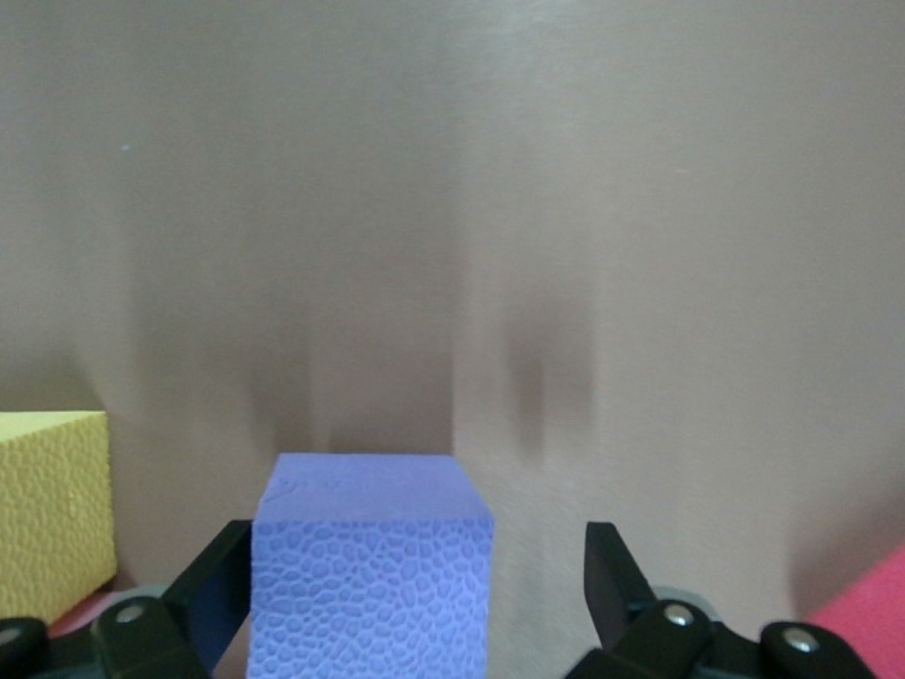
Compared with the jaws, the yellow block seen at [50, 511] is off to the left.
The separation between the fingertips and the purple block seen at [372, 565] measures 43 millimetres.
